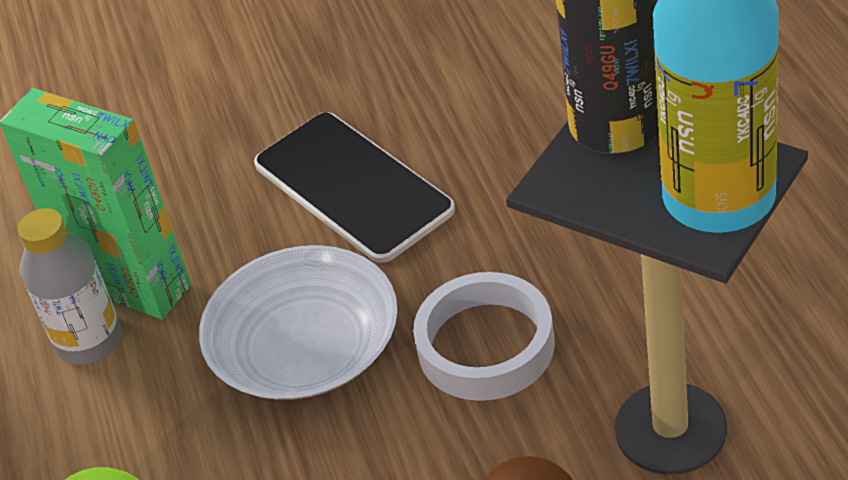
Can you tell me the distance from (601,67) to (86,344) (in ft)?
1.55

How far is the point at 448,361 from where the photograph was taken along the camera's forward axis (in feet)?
3.80

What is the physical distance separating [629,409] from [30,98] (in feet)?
1.49

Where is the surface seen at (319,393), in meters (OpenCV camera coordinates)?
(-0.069, 0.101, 1.152)

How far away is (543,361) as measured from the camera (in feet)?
3.83

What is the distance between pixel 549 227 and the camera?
1264 millimetres

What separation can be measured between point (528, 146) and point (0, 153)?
1.403 feet

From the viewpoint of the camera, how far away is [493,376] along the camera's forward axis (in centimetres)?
114.5

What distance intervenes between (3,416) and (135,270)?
0.446ft

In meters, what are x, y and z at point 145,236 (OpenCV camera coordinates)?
(-0.192, -0.002, 1.204)

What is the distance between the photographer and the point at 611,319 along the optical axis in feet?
3.92

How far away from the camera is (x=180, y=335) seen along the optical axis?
4.069 feet

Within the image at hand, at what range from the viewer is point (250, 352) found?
1.21 metres

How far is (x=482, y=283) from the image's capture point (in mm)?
1205

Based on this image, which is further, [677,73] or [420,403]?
[420,403]

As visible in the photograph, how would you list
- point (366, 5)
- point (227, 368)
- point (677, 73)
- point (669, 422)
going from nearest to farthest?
point (677, 73) < point (669, 422) < point (227, 368) < point (366, 5)

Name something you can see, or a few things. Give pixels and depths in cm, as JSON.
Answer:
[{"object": "bottle", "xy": [67, 289], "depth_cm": 118.0}]

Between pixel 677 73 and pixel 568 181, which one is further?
pixel 568 181
